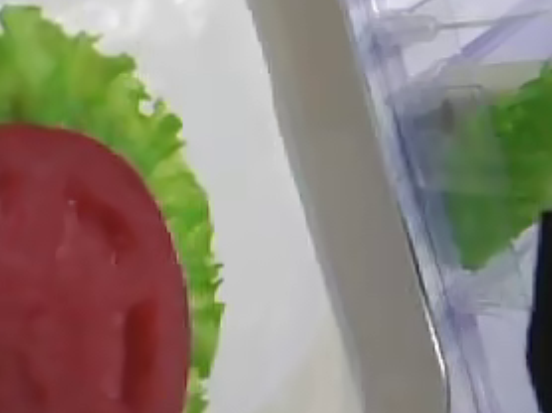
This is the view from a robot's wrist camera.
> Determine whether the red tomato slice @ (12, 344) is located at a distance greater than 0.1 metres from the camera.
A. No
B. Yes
B. Yes
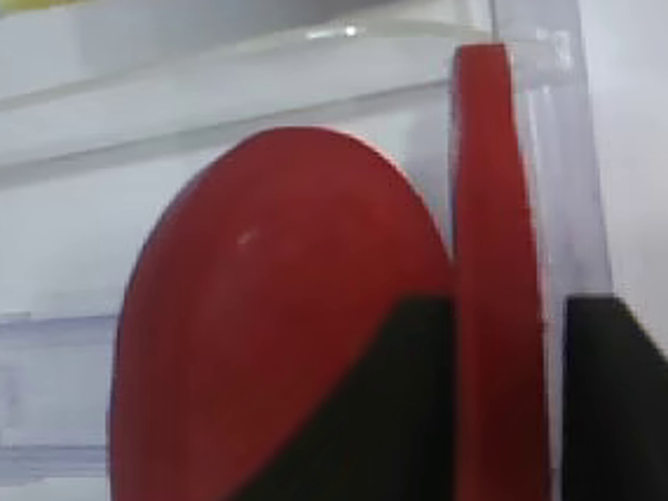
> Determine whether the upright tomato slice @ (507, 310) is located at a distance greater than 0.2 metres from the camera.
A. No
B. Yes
A. No
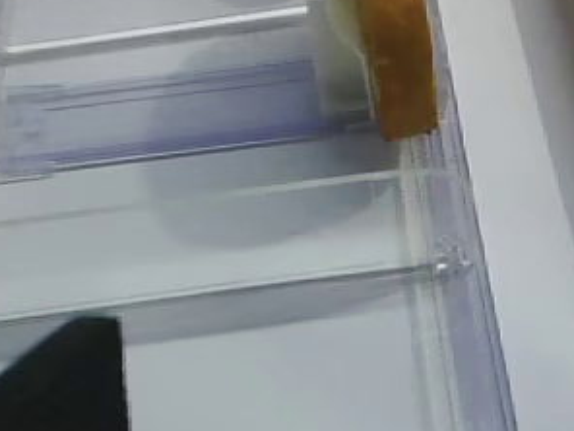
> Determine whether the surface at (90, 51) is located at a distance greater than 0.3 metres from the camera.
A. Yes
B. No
A. Yes
